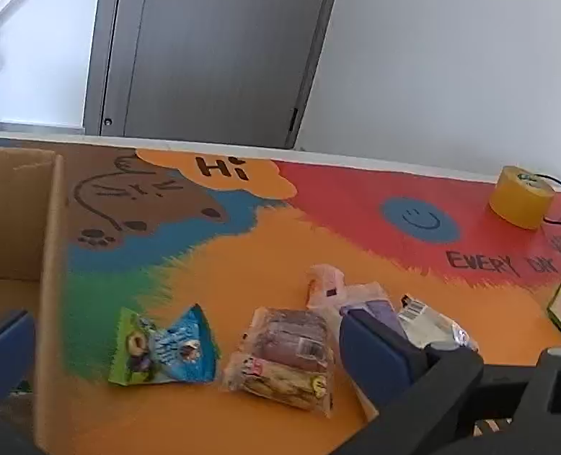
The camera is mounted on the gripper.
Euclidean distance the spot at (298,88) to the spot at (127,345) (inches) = 77.0
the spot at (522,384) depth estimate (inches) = 3.7
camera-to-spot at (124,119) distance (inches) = 77.3
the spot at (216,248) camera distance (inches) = 16.9
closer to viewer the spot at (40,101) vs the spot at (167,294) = spot at (167,294)
